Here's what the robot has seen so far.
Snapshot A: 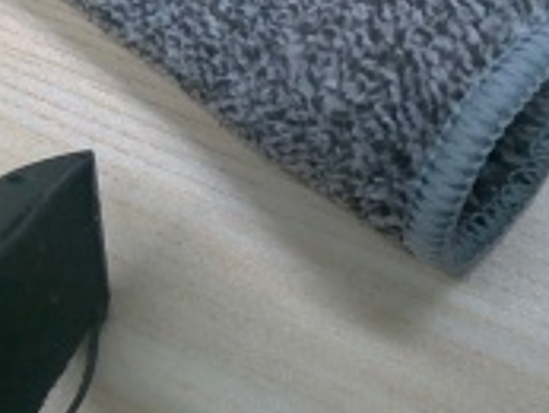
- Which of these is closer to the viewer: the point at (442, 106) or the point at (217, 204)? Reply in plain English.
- In the depth comparison of the point at (442, 106) and the point at (217, 204), the closer one is the point at (442, 106).
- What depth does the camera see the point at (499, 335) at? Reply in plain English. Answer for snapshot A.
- The estimated depth of the point at (499, 335) from the camera is 9.7 centimetres.
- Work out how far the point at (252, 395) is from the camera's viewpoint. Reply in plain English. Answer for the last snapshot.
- Looking through the camera, the point at (252, 395) is about 9.8 centimetres away.
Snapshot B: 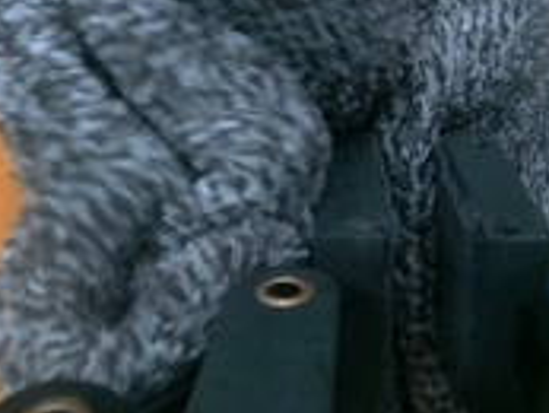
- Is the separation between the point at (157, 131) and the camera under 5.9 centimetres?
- no
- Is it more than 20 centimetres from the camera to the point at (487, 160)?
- no
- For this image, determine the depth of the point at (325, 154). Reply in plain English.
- Along the camera's viewing axis, the point at (325, 154) is 9.0 centimetres out.
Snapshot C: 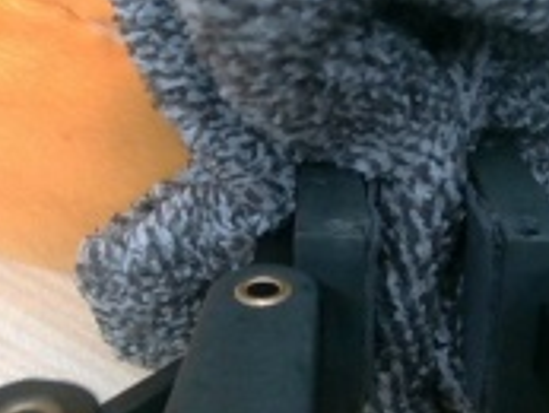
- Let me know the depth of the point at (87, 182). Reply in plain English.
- The point at (87, 182) sits 9.5 centimetres from the camera.
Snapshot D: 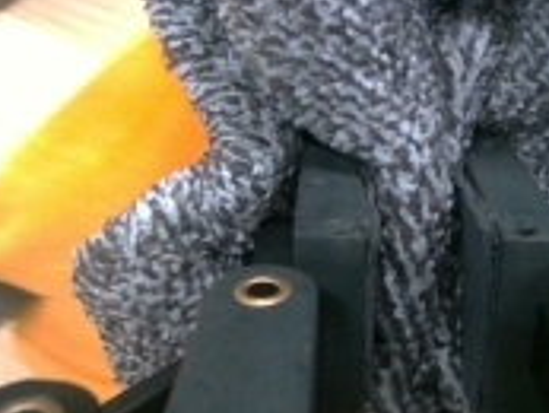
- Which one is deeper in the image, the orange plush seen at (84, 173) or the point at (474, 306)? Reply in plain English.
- Of the point at (474, 306) and the orange plush seen at (84, 173), the one farther from the camera is the orange plush seen at (84, 173).
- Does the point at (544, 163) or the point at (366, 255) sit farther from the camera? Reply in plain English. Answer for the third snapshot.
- Checking the point at (544, 163) against the point at (366, 255), the farther from the camera turns out to be the point at (544, 163).
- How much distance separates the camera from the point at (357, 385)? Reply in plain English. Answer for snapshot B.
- The z-distance from the camera to the point at (357, 385) is 7.9 centimetres.
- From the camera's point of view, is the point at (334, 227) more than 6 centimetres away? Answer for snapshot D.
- yes
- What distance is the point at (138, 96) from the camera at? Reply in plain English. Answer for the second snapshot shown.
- Relative to the camera, the point at (138, 96) sits at a depth of 8.6 centimetres.
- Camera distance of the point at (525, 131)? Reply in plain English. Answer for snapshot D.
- From the lens, the point at (525, 131) is about 9.3 centimetres away.
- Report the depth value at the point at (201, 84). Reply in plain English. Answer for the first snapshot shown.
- By my estimate, the point at (201, 84) is 10.1 centimetres from the camera.
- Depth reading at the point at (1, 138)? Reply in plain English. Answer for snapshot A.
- The distance between the lens and the point at (1, 138) is 11.7 centimetres.
